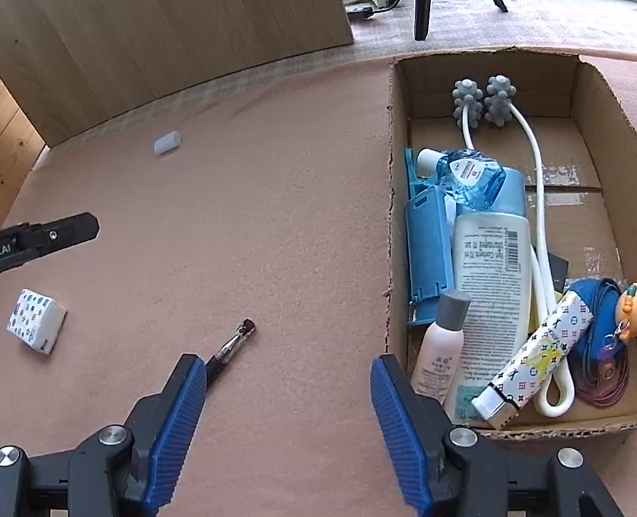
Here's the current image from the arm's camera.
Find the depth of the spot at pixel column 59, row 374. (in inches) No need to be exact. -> 11 in
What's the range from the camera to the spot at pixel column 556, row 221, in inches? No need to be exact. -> 9 in
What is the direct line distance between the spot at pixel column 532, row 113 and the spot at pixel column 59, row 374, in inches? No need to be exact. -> 19 in
